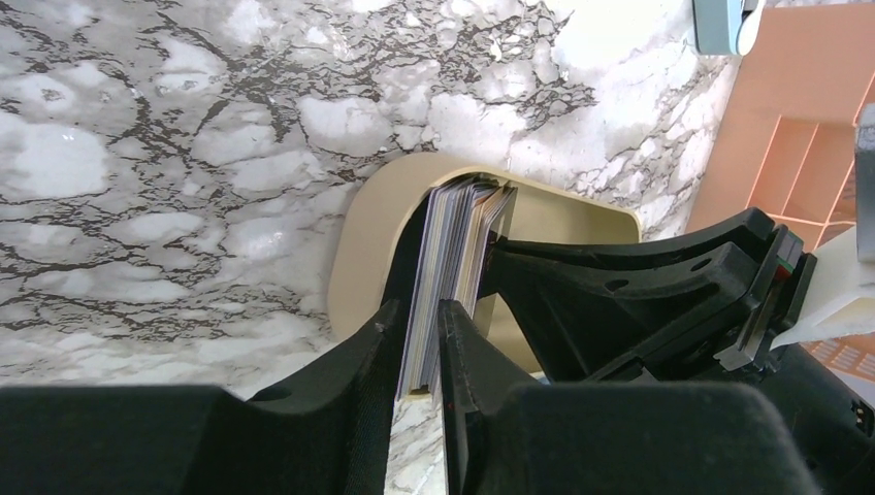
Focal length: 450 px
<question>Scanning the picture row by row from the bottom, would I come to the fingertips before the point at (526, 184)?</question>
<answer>yes</answer>
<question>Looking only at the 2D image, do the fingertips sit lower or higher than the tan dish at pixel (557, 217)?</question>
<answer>lower</answer>
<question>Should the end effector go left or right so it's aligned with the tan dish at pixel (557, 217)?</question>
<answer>right</answer>
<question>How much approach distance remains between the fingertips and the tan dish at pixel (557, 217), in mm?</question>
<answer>117mm</answer>
